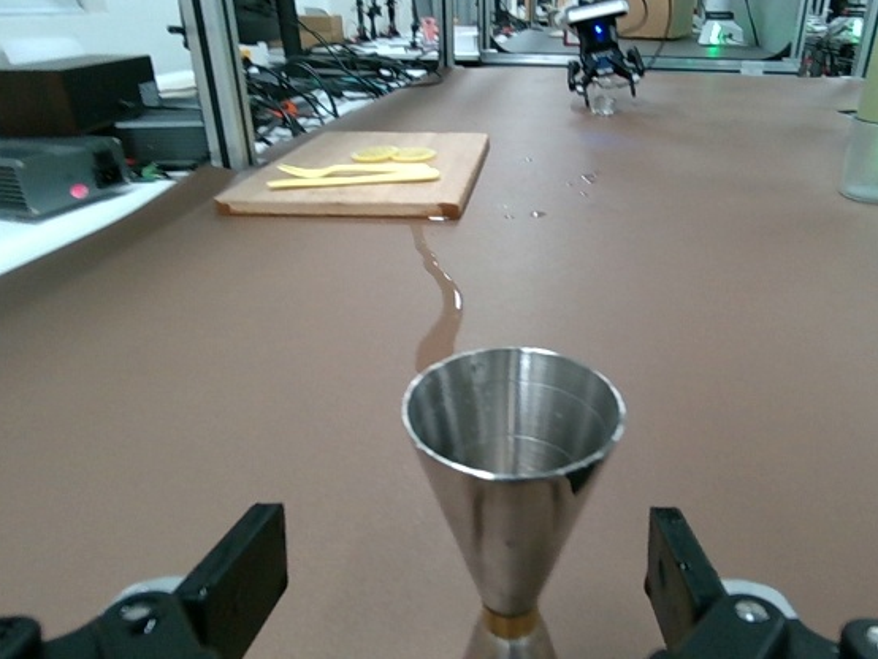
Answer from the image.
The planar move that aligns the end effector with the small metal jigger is 0.012 metres to the right and 0.021 metres up.
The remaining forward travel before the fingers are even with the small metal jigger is 0.012 metres.
